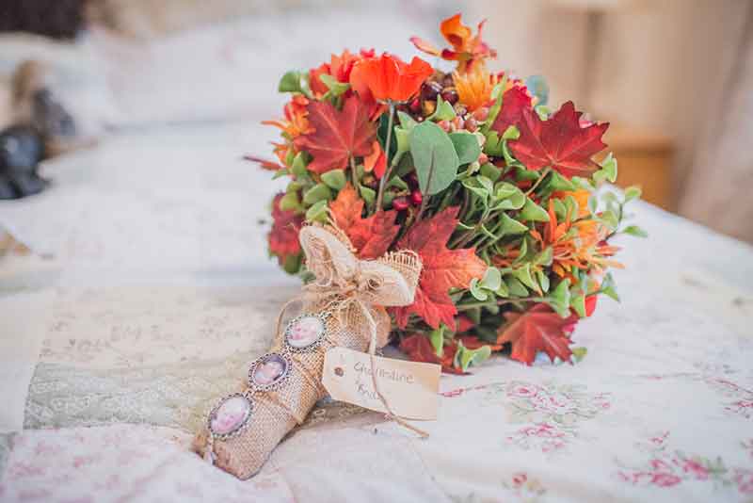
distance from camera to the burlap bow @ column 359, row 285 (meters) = 0.518
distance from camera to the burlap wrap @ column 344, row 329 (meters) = 0.527
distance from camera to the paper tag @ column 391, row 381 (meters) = 0.512
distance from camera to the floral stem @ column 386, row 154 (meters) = 0.528
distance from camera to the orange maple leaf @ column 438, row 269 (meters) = 0.527
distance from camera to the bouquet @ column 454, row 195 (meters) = 0.552
